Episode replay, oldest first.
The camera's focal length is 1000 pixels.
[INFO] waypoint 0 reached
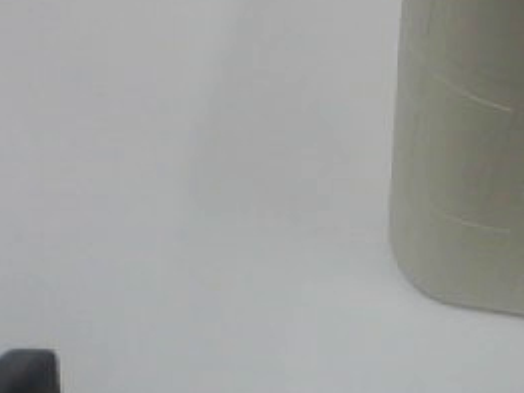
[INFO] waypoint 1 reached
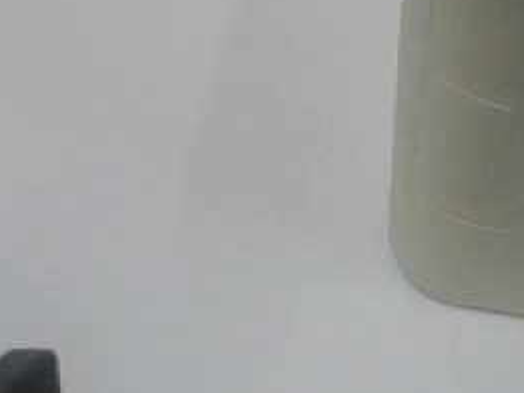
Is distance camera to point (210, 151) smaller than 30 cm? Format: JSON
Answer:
{"estimate": false}
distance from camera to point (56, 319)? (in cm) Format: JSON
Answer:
{"estimate_cm": 40.5}
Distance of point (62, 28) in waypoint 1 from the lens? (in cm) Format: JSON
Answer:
{"estimate_cm": 49.7}
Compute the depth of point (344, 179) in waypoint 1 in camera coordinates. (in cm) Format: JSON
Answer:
{"estimate_cm": 44.6}
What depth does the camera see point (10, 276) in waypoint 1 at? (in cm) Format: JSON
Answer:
{"estimate_cm": 41.7}
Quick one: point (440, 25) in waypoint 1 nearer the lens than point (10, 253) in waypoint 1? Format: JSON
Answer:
{"estimate": true}
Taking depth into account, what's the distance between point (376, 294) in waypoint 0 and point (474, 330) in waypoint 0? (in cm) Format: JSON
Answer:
{"estimate_cm": 4.2}
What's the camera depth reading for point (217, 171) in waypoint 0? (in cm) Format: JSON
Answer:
{"estimate_cm": 44.8}
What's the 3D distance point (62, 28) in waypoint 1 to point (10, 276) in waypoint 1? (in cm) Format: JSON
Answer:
{"estimate_cm": 13.9}
